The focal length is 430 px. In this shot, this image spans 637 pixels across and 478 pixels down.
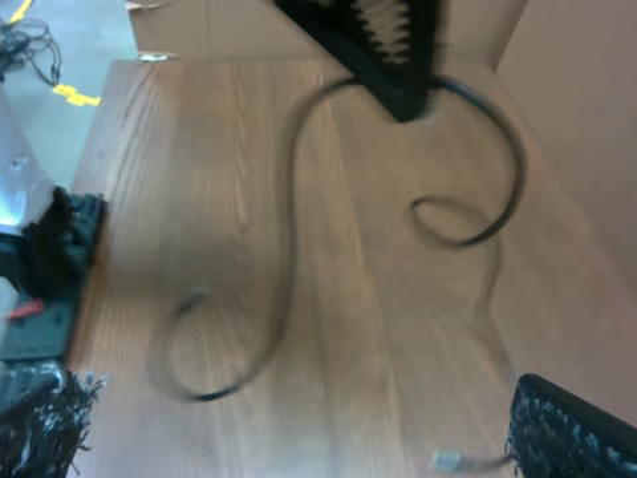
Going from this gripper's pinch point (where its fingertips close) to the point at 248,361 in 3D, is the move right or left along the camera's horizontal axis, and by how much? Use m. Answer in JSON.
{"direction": "left", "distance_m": 0.078}

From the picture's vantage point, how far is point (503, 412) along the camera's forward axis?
49.2cm

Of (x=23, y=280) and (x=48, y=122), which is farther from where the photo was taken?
(x=48, y=122)

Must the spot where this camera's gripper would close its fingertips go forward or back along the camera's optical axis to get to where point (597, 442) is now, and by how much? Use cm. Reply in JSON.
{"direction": "back", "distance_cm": 2.5}

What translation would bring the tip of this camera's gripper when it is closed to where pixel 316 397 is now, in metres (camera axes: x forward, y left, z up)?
(0.386, -0.001, -0.143)

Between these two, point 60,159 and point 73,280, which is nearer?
point 73,280

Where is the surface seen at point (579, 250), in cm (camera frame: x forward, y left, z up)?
(65.7, -39.1, -1.7)

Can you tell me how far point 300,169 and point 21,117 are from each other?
203.0 centimetres

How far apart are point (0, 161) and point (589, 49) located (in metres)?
0.817

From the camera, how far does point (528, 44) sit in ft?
2.774

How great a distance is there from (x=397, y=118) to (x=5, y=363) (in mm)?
491

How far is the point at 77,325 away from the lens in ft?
1.654

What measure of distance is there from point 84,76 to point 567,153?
7.989ft

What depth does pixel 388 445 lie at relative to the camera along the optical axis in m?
0.457

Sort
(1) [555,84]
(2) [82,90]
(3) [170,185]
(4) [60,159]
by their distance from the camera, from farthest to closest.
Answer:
(2) [82,90] > (4) [60,159] > (1) [555,84] > (3) [170,185]

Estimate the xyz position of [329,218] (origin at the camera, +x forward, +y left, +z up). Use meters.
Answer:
(0.649, -0.016, 0.031)

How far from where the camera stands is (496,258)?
2.069ft

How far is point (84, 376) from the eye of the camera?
470 millimetres

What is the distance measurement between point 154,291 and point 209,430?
7.50 inches

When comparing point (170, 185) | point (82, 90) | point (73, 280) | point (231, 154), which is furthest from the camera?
point (82, 90)

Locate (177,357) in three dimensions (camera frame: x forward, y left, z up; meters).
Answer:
(0.494, 0.164, -0.138)

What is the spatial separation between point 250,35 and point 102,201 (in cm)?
48.1

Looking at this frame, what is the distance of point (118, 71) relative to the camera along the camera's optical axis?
84.6 centimetres

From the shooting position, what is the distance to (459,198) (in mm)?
702

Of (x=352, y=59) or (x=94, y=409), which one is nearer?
(x=352, y=59)

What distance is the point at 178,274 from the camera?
56.3 centimetres

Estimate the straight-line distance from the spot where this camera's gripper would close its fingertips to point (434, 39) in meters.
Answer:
0.143
